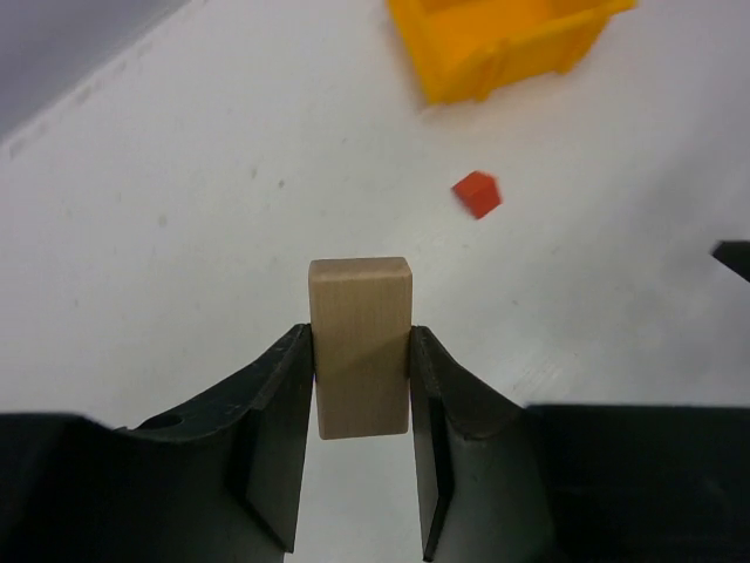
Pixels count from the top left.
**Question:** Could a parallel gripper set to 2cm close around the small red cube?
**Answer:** no

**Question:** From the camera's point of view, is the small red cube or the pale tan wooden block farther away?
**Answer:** the small red cube

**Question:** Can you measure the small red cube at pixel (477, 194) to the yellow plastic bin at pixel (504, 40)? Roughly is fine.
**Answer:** 12cm

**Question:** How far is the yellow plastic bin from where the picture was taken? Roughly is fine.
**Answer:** 36cm

